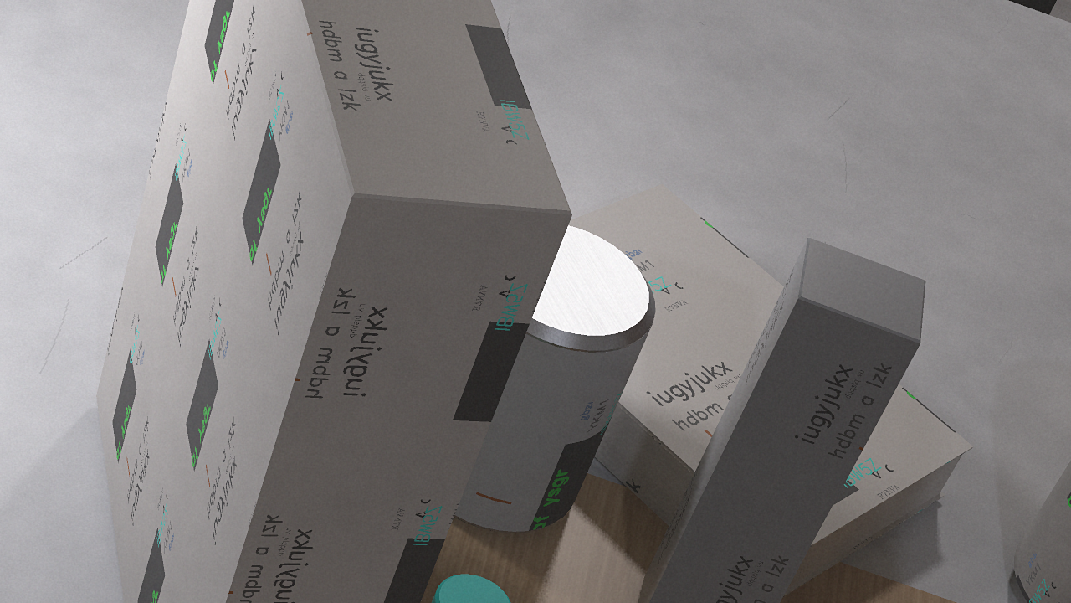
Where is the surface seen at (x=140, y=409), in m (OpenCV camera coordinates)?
(-0.144, 0.040, 0.810)

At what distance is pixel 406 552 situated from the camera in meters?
0.678

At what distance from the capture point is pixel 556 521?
0.910 m

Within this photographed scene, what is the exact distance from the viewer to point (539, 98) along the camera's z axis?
45.47 inches

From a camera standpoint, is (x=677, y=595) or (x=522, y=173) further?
(x=677, y=595)

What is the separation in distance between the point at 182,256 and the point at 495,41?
0.165 m

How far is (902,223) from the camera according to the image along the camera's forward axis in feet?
3.830

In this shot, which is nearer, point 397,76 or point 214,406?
point 397,76

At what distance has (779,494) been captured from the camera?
81.7 cm

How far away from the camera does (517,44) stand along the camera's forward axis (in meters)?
1.188

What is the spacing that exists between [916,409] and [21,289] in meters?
0.394

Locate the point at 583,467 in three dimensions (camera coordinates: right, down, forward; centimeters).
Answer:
(1.9, 6.7, 89.3)

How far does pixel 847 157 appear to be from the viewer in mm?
1201

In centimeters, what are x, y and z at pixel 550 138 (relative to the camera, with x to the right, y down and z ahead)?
(0.8, -8.3, 113.0)

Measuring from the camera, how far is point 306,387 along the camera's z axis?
24.40 inches

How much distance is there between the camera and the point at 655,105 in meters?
1.183

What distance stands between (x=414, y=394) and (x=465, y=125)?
0.258 ft

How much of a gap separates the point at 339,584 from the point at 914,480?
0.352 m

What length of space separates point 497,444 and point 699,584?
0.095 metres

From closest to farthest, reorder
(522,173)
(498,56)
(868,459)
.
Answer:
1. (522,173)
2. (498,56)
3. (868,459)

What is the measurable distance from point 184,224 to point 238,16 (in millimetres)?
88

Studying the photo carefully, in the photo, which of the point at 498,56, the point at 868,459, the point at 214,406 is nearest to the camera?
the point at 498,56
